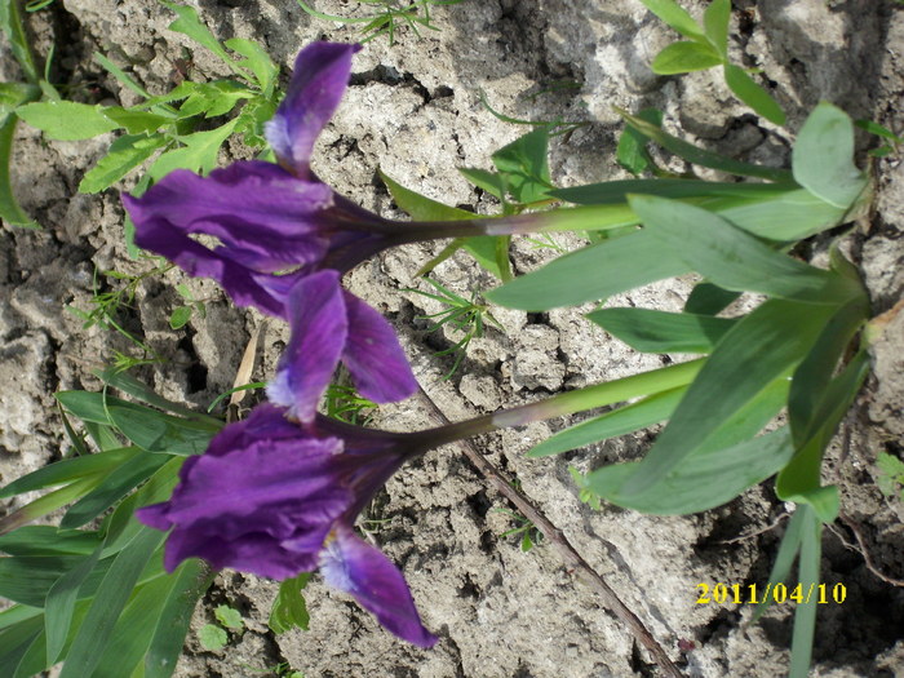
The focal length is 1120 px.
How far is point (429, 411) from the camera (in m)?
0.33
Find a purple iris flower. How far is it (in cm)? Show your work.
Position in the image: (288, 244)
Endpoints: (296, 61), (366, 397)
Apparent size = sqrt((366 - 296)**2 + (397 - 61)**2) = 343 px
Physical size ~ 6.7 cm
Depth = focal length * physical size / apparent size = 1120 * 6.7 / 343 = 21.9 cm
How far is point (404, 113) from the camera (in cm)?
33.3
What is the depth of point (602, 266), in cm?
22.2
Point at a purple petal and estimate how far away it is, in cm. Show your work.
Position in the image: (243, 211)
Endpoints: (127, 198), (323, 226)
Apparent size = sqrt((323 - 127)**2 + (226 - 198)**2) = 198 px
Physical size ~ 3.9 cm
Depth = focal length * physical size / apparent size = 1120 * 3.9 / 198 = 22.1 cm
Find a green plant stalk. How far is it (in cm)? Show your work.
Position in the image: (567, 404)
Endpoints: (415, 446), (704, 363)
Apparent size = sqrt((704 - 415)**2 + (446 - 363)**2) = 301 px
Physical size ~ 6.3 cm
Depth = focal length * physical size / apparent size = 1120 * 6.3 / 301 = 23.4 cm
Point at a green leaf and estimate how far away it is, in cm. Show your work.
Position in the image: (735, 256)
Endpoints: (629, 202), (859, 295)
Apparent size = sqrt((859 - 629)**2 + (295 - 202)**2) = 248 px
Physical size ~ 4.6 cm
Depth = focal length * physical size / apparent size = 1120 * 4.6 / 248 = 20.8 cm
